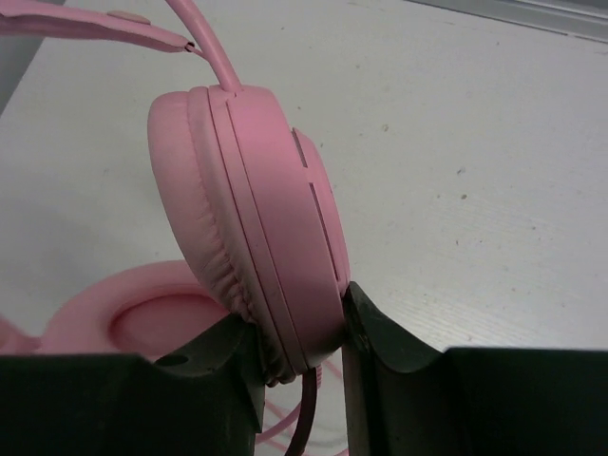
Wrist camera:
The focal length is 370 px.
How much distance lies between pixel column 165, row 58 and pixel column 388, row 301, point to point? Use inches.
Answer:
15.2 in
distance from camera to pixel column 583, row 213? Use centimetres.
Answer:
35.0 cm
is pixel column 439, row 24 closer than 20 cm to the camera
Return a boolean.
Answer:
False
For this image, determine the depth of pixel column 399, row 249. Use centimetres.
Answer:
36.7 cm
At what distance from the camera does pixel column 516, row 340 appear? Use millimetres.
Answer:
334 mm
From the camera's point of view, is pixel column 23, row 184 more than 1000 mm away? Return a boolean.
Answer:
False
